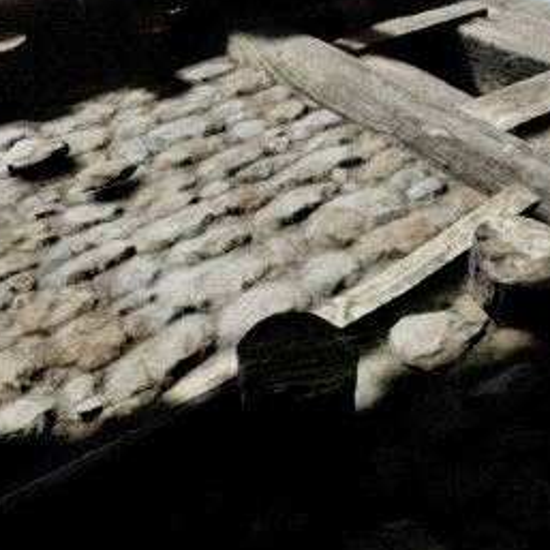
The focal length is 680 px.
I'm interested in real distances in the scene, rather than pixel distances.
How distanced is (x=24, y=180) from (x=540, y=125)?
8.92 ft

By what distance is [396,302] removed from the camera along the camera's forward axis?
2390 millimetres

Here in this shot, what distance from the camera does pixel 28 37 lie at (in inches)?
160

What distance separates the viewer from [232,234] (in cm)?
284

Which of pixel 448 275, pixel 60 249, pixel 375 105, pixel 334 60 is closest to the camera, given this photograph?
pixel 448 275

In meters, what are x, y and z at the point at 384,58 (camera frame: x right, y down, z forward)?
(0.72, -1.42, 4.43)

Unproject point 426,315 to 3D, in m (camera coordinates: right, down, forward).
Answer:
(0.50, 0.13, 2.34)

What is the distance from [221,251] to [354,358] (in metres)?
1.06

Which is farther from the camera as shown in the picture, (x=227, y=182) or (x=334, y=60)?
(x=334, y=60)

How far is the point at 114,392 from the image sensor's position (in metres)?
2.17

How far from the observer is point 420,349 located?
2.22 meters

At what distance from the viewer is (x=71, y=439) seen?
79.8 inches

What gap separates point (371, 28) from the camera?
468cm

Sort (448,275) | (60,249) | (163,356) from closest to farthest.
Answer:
(163,356) → (448,275) → (60,249)

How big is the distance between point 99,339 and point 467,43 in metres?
3.63

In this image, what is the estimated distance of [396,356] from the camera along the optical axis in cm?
223

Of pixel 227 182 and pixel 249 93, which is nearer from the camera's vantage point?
pixel 227 182

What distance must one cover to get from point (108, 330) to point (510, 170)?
181 centimetres

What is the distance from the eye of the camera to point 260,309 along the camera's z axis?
246 centimetres

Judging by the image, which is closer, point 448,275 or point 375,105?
point 448,275

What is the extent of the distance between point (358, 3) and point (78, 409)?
402cm

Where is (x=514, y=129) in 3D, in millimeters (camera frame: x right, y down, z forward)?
(1258, -768, 3608)

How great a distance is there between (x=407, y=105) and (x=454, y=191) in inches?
24.1
